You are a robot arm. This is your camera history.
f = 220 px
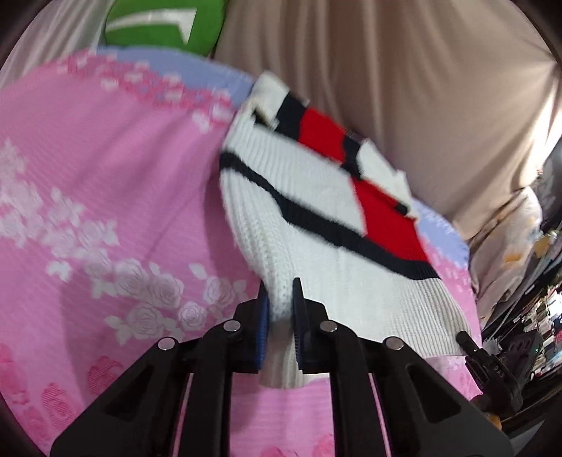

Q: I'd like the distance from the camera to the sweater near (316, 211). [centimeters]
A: approx. 24.7 cm
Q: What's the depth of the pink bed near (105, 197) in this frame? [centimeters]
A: approx. 12.9 cm
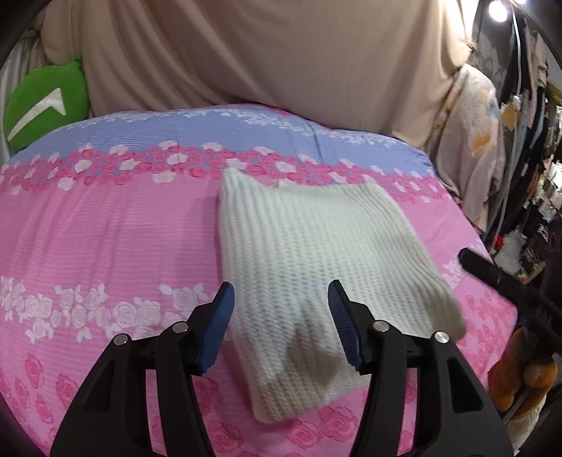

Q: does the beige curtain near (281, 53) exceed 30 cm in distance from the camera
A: yes
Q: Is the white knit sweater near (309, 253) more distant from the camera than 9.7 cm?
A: yes
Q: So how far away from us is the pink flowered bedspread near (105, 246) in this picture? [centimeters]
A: approx. 19.0 cm
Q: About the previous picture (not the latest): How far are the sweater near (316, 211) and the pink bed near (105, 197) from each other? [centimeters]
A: approx. 21.6 cm
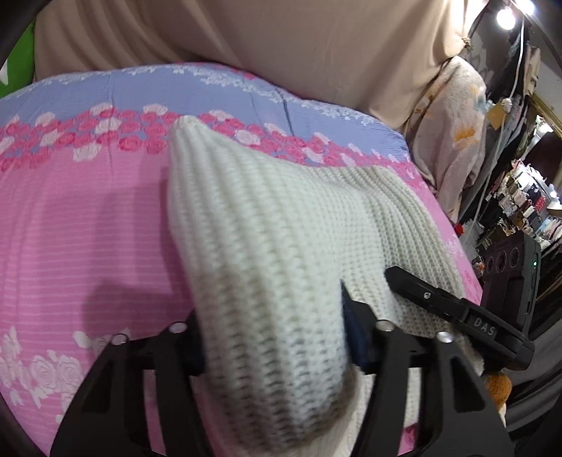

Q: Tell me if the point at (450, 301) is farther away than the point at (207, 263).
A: yes
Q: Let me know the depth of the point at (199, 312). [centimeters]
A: approx. 8.5 cm
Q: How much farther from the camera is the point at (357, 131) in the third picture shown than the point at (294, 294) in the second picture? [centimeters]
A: 34.7 cm
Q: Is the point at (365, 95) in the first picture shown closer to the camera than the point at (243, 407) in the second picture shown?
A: no
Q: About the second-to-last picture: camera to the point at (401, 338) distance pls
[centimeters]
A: approx. 6.4 cm
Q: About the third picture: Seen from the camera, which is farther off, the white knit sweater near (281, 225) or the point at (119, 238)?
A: the point at (119, 238)
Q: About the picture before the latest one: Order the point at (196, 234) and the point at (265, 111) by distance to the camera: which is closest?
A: the point at (196, 234)
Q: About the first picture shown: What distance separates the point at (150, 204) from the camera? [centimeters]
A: approx. 15.0 cm
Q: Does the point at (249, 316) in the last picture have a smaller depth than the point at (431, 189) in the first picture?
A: yes
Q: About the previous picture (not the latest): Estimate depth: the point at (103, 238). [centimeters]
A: approx. 19.6 cm
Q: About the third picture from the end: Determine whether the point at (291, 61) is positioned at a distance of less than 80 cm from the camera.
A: yes
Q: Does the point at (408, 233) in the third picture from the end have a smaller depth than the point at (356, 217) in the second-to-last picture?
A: no
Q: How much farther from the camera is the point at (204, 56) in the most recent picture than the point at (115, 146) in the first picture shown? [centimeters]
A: 22.0 cm
